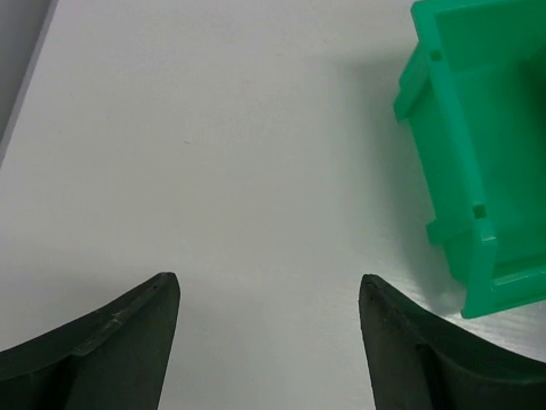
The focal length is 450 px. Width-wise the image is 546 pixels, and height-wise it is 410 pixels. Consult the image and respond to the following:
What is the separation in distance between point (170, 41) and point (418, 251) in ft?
0.785

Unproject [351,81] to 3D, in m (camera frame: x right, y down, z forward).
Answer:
(0.058, -0.090, 0.332)

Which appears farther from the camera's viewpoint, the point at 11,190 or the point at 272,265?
the point at 11,190

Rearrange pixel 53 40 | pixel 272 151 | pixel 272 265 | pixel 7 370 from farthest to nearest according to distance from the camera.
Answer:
1. pixel 53 40
2. pixel 272 151
3. pixel 272 265
4. pixel 7 370

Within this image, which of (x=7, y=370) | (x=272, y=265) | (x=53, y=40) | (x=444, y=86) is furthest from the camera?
(x=53, y=40)

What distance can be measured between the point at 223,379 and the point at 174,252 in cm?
9.0

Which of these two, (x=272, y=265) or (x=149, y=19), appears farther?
(x=149, y=19)

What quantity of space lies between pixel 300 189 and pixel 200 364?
0.135m

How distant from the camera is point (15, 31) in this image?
16.60 inches

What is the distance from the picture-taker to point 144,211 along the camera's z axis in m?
0.313

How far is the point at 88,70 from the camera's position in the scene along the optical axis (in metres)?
0.344

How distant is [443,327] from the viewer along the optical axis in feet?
0.306

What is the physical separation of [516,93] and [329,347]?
8.88 inches

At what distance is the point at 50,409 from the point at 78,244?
0.853 ft

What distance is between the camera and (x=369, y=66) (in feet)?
1.096

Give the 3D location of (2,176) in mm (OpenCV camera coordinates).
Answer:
(-194, -20, 325)

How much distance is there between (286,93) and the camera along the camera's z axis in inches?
13.06

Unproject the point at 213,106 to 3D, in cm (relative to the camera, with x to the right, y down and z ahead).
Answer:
(-4.4, -7.1, 33.2)

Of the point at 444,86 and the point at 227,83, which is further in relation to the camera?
the point at 227,83

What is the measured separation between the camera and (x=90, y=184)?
1.051 feet

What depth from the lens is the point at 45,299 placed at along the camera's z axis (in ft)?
0.986

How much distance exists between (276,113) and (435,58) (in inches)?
4.72

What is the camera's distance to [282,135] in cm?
32.3
